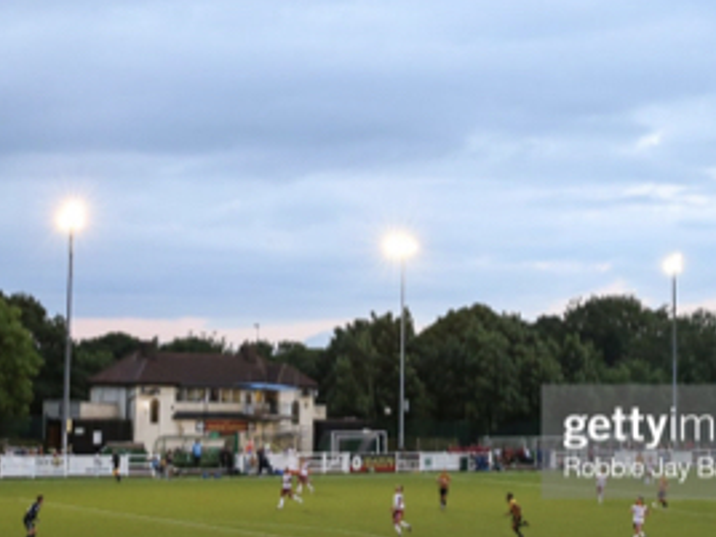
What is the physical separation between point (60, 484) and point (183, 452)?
44.2ft

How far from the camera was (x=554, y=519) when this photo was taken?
169ft

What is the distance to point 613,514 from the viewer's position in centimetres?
5422

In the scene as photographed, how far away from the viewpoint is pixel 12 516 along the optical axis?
49.5 m

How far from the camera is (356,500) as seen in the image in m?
60.4

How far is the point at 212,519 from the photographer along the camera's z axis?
163ft

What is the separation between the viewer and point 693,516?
53301mm

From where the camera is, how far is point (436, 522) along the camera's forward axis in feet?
165

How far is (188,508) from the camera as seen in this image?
54.3m

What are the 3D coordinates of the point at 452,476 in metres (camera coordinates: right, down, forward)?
(5.09, 11.16, 79.93)

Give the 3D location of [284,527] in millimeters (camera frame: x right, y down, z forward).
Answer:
(-2336, 8243, 47522)

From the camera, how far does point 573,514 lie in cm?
5404

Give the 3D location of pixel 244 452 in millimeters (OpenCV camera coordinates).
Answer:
(-6102, 9905, 80184)
